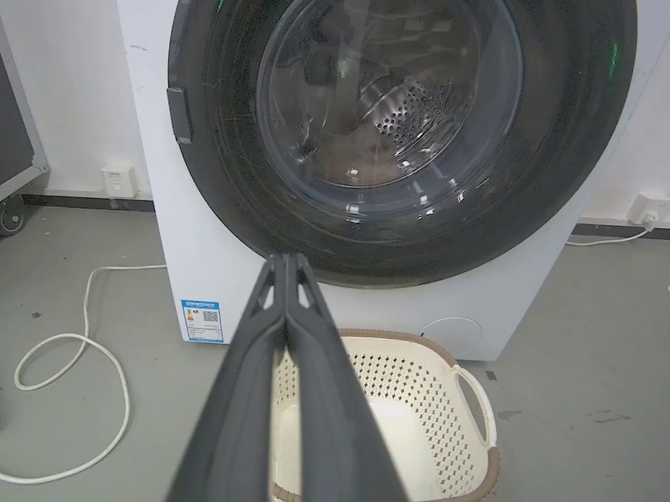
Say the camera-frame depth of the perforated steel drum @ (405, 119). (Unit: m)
0.459 m
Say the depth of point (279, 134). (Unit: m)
0.452 m
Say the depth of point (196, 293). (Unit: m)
0.572 m
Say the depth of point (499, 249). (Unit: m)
0.485 m
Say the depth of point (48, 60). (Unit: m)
0.816 m
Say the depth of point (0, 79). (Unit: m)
0.767 m
